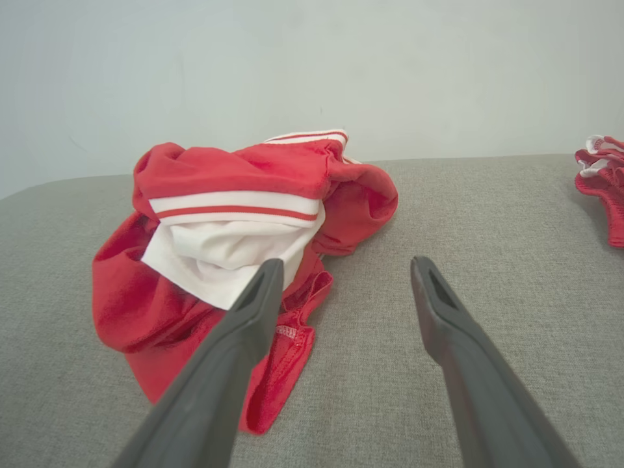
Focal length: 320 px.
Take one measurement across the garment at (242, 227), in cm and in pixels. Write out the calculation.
Actual span: about 18.9 cm
Edges: (146, 395), (296, 134)
Apparent span = sqrt((296 - 146)^2 + (395 - 134)^2) = 301 px
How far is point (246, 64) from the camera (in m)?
0.529
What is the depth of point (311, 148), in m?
0.200
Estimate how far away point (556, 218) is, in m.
0.280
